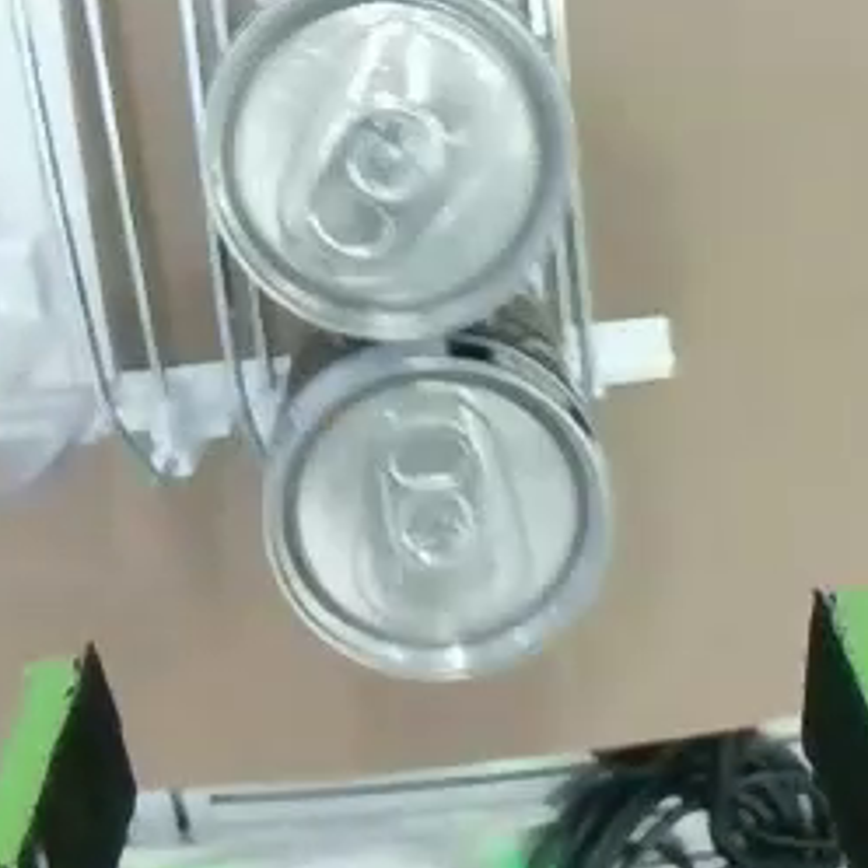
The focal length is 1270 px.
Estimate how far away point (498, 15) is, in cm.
17.9
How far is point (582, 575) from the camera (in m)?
0.196
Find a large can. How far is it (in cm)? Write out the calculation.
Pixel: (390, 120)
Edges: (256, 18), (523, 285)
Size in the image = √((523 − 256)² + (285 − 18)²) = 378 px
Real size ≈ 5.5 cm
Distance from the camera = focal length × real size ÷ size in the image = 1270 × 5.5 ÷ 378 = 18.5 cm
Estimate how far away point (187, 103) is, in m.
0.324
